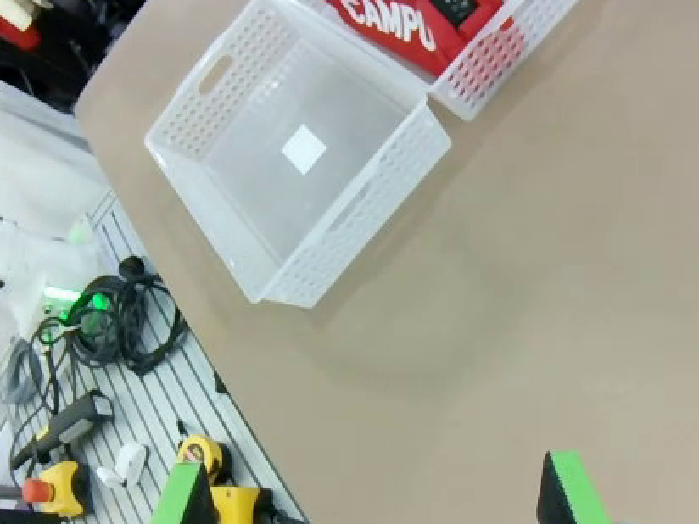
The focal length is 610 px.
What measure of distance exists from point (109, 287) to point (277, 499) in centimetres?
45.6

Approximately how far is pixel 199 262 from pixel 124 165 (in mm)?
251

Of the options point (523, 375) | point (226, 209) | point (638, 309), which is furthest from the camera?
point (226, 209)

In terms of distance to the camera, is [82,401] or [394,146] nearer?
[394,146]

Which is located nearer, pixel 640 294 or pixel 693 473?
pixel 693 473

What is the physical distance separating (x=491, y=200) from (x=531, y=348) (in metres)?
0.124

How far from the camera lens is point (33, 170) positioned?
6.126 ft

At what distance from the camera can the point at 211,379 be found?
789 mm

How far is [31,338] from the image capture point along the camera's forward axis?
94.5cm

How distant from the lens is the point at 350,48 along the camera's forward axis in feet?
1.718

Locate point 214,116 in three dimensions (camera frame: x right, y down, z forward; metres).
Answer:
(-0.152, -0.166, 0.676)

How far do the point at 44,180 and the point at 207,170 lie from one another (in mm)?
1528

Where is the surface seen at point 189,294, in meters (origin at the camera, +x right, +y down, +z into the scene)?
(-0.173, 0.034, 0.650)

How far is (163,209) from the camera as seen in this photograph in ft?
2.370

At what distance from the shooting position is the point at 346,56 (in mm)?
571

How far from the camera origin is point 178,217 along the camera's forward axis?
702 millimetres

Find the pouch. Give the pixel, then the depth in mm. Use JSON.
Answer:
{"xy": [409, 5], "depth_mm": 484}

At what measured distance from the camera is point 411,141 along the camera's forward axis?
1.552 ft
